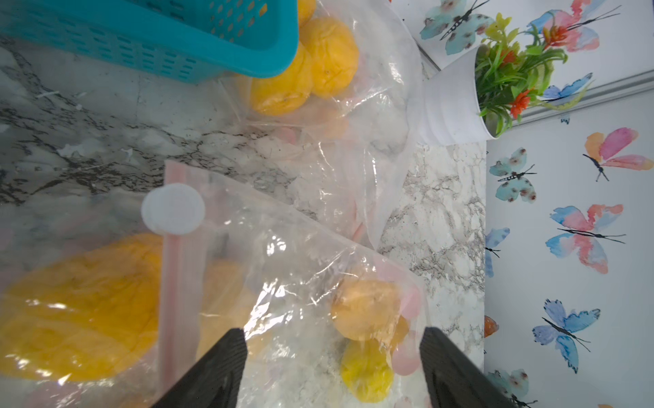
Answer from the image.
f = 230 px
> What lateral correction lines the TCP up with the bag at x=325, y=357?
0.005m to the left
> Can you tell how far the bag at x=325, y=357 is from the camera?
0.274m
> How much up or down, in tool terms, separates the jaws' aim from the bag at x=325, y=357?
0.186m down
